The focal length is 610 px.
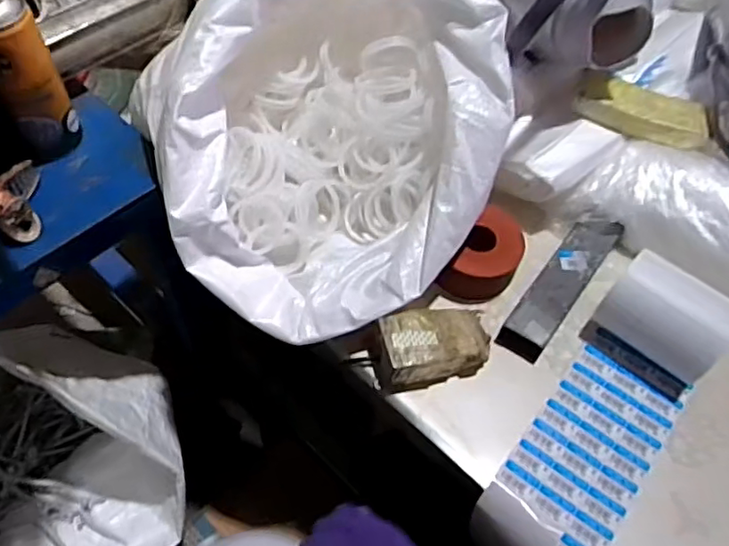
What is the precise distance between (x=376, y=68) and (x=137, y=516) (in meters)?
0.674

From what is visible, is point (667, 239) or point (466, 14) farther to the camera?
point (667, 239)

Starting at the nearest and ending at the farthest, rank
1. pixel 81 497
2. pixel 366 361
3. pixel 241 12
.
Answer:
pixel 241 12
pixel 366 361
pixel 81 497

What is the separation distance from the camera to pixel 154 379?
2.880ft

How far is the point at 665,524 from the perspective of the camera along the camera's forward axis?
0.549 meters

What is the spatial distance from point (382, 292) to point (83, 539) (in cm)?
56.9

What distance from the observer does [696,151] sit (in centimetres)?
69.7

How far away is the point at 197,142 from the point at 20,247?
215 millimetres

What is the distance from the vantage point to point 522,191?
2.315 feet

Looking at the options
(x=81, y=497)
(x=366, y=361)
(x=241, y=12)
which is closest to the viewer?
(x=241, y=12)

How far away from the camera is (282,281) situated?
61.8 centimetres

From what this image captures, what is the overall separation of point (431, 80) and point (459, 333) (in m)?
0.266

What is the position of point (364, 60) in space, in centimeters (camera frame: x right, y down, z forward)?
(-0.1, -22.6, 65.7)

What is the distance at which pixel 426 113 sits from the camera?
635mm

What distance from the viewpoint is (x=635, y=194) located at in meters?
0.683

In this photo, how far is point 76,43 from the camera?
691mm

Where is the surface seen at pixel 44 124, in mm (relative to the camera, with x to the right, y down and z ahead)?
(-336, -155, 630)

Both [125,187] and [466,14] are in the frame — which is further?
[125,187]

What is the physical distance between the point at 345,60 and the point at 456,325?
320 mm

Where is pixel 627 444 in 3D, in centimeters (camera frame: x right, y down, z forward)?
(24.9, 16.3, 57.8)

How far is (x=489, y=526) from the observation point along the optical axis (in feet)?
1.800

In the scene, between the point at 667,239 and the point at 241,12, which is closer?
the point at 241,12

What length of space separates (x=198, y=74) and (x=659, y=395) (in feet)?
1.755
